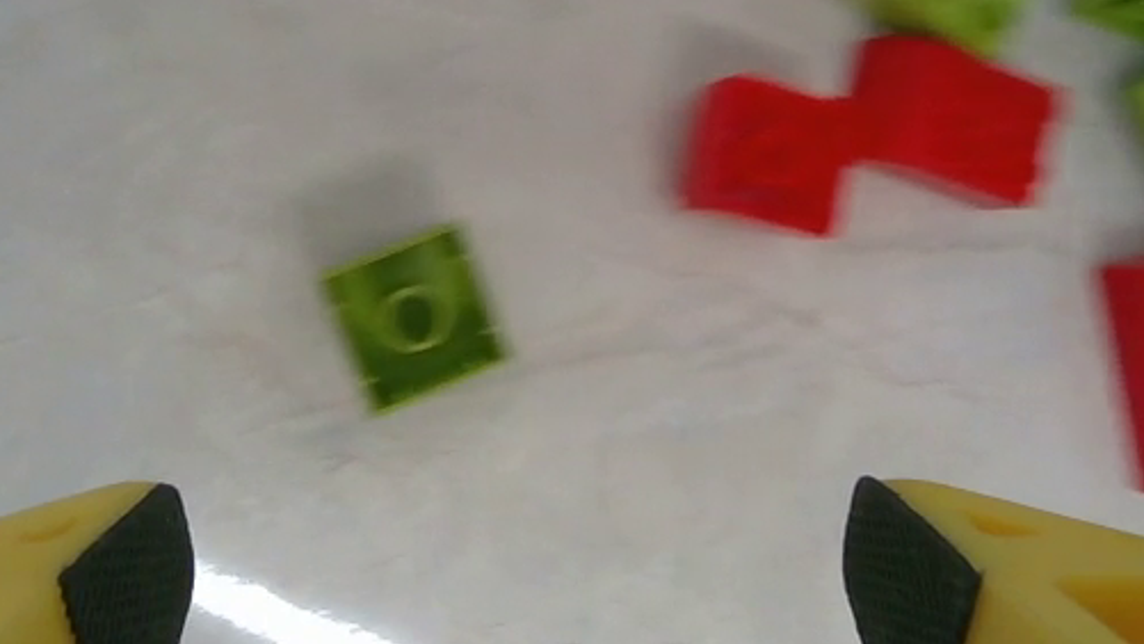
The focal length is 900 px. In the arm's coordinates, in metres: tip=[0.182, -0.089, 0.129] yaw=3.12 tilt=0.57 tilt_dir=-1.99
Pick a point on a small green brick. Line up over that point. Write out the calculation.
Small green brick: pixel (412, 316)
Where the gripper would land: (404, 392)
Error right in the picture ≈ 0.002 m
Error up in the picture ≈ 0.016 m
Picture right, in the arm's axes = (cos(yaw), sin(yaw)) = (cos(3.12), sin(3.12)) = (-1.000, 0.022)
Picture up, in the arm's axes = (-sin(yaw), cos(yaw)) = (-0.022, -1.000)
Move = error right × picture right + error up × picture up = 0.002 × (-1.000, 0.022) + 0.016 × (-0.022, -1.000) = (-0.002, -0.016) m
Goal = tip + move = (0.182, -0.089) + (-0.002, -0.016) = (0.180, -0.105) m
Length of the move = √((-0.002)² + (-0.016)²) = 0.016 m
Already lined up (within 0.02 m)? 0.016 < 0.02, so yes
